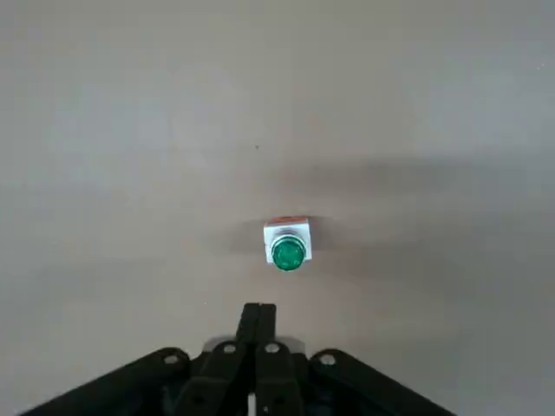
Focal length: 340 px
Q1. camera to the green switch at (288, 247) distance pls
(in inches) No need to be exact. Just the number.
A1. 9

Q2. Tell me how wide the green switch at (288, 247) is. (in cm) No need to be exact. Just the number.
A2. 2

